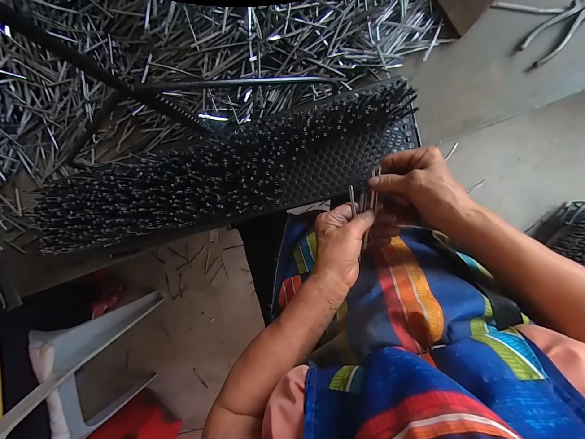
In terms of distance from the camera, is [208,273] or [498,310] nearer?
[498,310]

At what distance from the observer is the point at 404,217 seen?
42.7 centimetres

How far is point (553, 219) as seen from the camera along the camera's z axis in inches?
33.70

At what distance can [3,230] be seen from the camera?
528 millimetres

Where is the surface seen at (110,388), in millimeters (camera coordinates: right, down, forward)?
(-740, 689, 1027)

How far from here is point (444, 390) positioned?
0.492 feet

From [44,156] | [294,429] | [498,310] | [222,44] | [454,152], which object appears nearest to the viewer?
[294,429]

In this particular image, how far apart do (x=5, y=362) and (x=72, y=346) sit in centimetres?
12.0

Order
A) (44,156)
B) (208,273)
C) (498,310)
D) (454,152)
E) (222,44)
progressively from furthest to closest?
(208,273), (454,152), (44,156), (222,44), (498,310)

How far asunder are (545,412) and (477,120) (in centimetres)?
41.4

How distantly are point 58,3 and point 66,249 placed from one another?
1.469 feet

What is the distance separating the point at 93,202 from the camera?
37.3cm

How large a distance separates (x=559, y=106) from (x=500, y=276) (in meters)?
0.94

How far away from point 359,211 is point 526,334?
0.20 m

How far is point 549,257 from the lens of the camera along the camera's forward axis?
0.827 feet

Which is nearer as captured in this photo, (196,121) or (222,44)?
(196,121)

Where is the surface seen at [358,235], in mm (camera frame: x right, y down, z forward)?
(79, 20, 304)

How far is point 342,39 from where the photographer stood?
40.1 cm

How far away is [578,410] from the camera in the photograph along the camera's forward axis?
152 millimetres

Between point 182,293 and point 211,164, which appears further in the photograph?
point 182,293

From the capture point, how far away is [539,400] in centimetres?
16.0

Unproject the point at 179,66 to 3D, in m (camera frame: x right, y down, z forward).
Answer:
(-0.187, -0.254, 0.419)

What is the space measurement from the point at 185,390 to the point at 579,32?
151.8cm
